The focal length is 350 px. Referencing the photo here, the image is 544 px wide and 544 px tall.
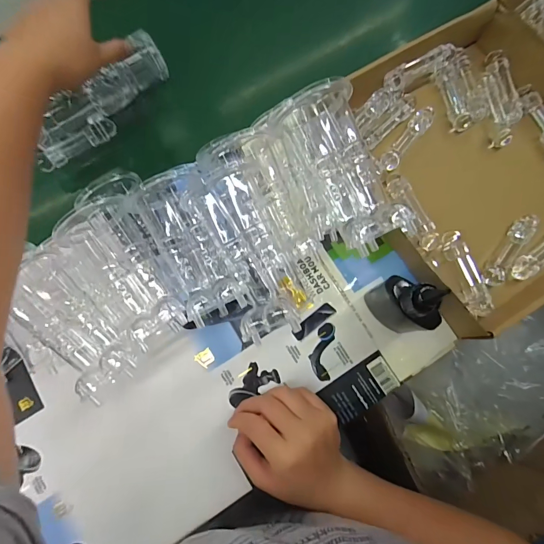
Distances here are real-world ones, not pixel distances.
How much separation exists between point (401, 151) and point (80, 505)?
502mm

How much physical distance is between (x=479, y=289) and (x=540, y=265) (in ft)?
0.244

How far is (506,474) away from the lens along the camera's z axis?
1.789 ft

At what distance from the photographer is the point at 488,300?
36.9cm

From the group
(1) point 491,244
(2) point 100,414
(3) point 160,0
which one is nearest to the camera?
(2) point 100,414

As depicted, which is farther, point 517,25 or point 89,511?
point 517,25

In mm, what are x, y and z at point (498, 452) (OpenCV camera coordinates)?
(369, 295, 569)

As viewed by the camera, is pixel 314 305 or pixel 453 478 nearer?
pixel 314 305

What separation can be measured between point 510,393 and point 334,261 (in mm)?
437

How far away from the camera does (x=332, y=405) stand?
360 millimetres

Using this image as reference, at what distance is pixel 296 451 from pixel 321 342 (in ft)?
0.382

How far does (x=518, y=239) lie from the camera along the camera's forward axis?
1.284 ft

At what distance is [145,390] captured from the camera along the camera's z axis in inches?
14.55

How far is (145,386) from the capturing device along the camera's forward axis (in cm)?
37.0

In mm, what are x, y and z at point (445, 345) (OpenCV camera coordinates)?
(186, 79, 374)

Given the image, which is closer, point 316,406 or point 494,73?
point 316,406

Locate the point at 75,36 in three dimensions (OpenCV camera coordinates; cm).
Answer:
(-16.9, -20.3, 30.0)

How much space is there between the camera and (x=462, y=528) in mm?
340

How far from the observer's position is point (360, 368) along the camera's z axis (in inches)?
14.61

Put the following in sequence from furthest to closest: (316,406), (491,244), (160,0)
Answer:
(160,0)
(491,244)
(316,406)

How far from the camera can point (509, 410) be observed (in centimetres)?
60.4

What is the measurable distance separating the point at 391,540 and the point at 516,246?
0.320 m

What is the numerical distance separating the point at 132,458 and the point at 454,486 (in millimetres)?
508
